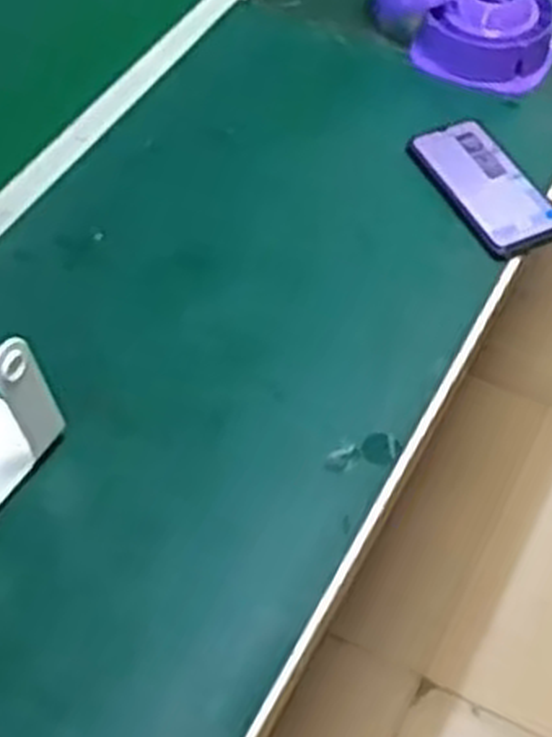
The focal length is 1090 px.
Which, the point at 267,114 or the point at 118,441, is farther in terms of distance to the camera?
the point at 267,114

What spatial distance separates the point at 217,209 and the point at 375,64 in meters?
0.24

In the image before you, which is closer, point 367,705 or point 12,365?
point 12,365

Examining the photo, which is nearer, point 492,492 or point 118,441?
point 118,441

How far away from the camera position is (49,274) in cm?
94.1

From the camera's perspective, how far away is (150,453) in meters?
0.81

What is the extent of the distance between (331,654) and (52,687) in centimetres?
84.6

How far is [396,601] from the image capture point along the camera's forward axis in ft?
5.14

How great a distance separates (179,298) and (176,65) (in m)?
0.33

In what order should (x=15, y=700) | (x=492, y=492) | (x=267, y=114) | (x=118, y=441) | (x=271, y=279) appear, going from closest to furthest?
(x=15, y=700), (x=118, y=441), (x=271, y=279), (x=267, y=114), (x=492, y=492)

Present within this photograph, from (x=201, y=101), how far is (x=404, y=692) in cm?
86.1

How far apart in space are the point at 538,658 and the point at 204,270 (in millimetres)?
914

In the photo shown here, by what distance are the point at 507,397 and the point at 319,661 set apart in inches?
22.23

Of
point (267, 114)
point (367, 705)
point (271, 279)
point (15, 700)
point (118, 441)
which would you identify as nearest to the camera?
point (15, 700)

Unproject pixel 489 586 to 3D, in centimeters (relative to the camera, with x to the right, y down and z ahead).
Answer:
(31.9, 32.5, 162.9)

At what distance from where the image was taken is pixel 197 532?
780 mm

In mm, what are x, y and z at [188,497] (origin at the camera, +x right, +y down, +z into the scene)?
(-62, 91, 793)

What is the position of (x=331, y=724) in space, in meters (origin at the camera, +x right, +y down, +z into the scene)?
(0.076, 0.477, 1.488)

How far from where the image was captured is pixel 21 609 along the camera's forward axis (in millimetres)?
743

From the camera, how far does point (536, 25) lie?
107.7cm

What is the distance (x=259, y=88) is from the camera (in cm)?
104.6

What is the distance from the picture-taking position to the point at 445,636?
155.2 cm

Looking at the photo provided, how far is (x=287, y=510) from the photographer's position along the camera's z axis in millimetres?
785
